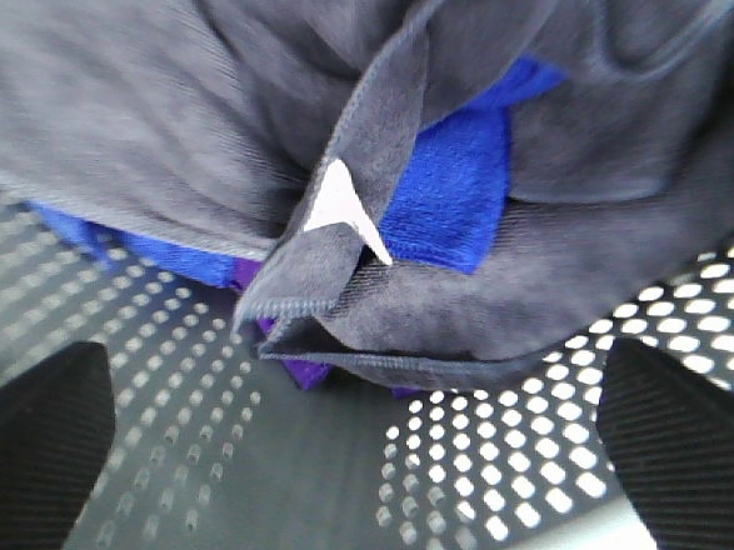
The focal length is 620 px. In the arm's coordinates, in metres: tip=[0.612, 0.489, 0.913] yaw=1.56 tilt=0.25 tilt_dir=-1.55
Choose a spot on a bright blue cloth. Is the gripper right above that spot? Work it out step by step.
Bright blue cloth: at (453, 189)
Going straight down, the gripper lands at: (427, 210)
Error right in the image ≈ 0.009 m
Error up in the image ≈ 0.008 m
Image right, in the arm's axes = (cos(yaw), sin(yaw)) = (cos(1.56), sin(1.56)) = (0.011, 1.000)
Image up, in the arm's axes = (-sin(yaw), cos(yaw)) = (-1.000, 0.011)
Move = error right × image right + error up × image up = 0.009 × (0.011, 1.000) + 0.008 × (-1.000, 0.011) = (-0.008, 0.009) m
New position = tip + move = (0.612, 0.489) + (-0.008, 0.009) = (0.604, 0.498) m
Distance to move = √((-0.008)² + 0.009²) = 0.012 m
Lined up (within 0.02 m)? 0.012 < 0.02, so yes
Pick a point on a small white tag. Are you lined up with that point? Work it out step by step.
Small white tag: at (340, 200)
Going straight down, the gripper lands at: (427, 210)
Error right in the image ≈ -0.021 m
Error up in the image ≈ 0.013 m
Image right, in the arm's axes = (cos(yaw), sin(yaw)) = (cos(1.56), sin(1.56)) = (0.011, 1.000)
Image up, in the arm's axes = (-sin(yaw), cos(yaw)) = (-1.000, 0.011)
Move = error right × image right + error up × image up = -0.021 × (0.011, 1.000) + 0.013 × (-1.000, 0.011) = (-0.013, -0.021) m
New position = tip + move = (0.612, 0.489) + (-0.013, -0.021) = (0.599, 0.468) m
Distance to move = √((-0.013)² + (-0.021)²) = 0.025 m
Lined up (within 0.02 m)? 0.025 ≥ 0.02, so no
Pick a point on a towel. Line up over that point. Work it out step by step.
Towel: at (185, 100)
Going straight down, the gripper lands at: (427, 210)
Error right in the image ≈ -0.088 m
Error up in the image ≈ 0.033 m
Image right, in the arm's axes = (cos(yaw), sin(yaw)) = (cos(1.56), sin(1.56)) = (0.011, 1.000)
Image up, in the arm's axes = (-sin(yaw), cos(yaw)) = (-1.000, 0.011)
Move = error right × image right + error up × image up = -0.088 × (0.011, 1.000) + 0.033 × (-1.000, 0.011) = (-0.034, -0.088) m
New position = tip + move = (0.612, 0.489) + (-0.034, -0.088) = (0.578, 0.401) m
Distance to move = √((-0.034)² + (-0.088)²) = 0.094 m
Already lined up (within 0.02 m)? 0.094 ≥ 0.02, so no
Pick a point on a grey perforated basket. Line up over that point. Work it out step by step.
Grey perforated basket: at (484, 451)
Going straight down, the gripper lands at: (427, 210)
Error right in the image ≈ 0.028 m
Error up in the image ≈ -0.078 m
Image right, in the arm's axes = (cos(yaw), sin(yaw)) = (cos(1.56), sin(1.56)) = (0.011, 1.000)
Image up, in the arm's axes = (-sin(yaw), cos(yaw)) = (-1.000, 0.011)
Move = error right × image right + error up × image up = 0.028 × (0.011, 1.000) + (-0.078) × (-1.000, 0.011) = (0.078, 0.027) m
New position = tip + move = (0.612, 0.489) + (0.078, 0.027) = (0.690, 0.516) m
Distance to move = √(0.078² + 0.027²) = 0.083 m
Already lined up (within 0.02 m)? 0.083 ≥ 0.02, so no
